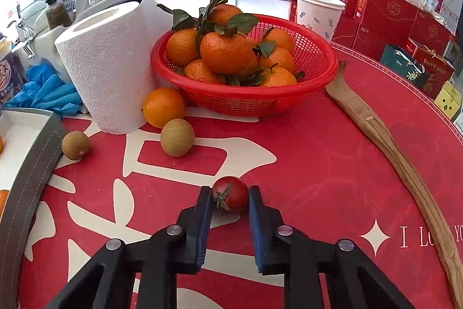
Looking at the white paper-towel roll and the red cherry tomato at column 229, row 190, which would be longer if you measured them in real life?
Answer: white paper-towel roll
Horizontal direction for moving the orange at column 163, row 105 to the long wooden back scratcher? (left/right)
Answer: right
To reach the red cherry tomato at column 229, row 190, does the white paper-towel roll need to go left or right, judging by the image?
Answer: right
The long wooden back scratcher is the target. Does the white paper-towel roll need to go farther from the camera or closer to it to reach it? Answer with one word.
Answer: farther
